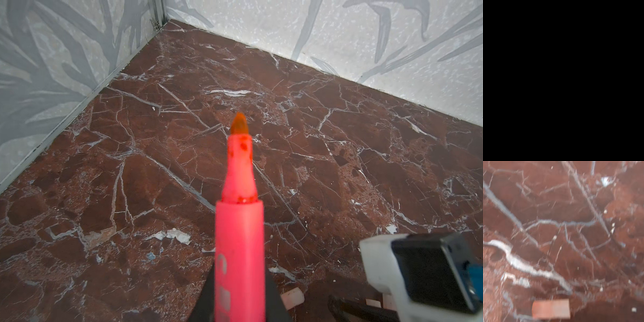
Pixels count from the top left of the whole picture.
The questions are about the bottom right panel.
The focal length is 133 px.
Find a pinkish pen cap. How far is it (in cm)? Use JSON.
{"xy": [551, 309], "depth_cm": 13.1}
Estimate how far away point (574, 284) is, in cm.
13.5
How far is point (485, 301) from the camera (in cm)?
15.7
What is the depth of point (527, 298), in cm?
14.5
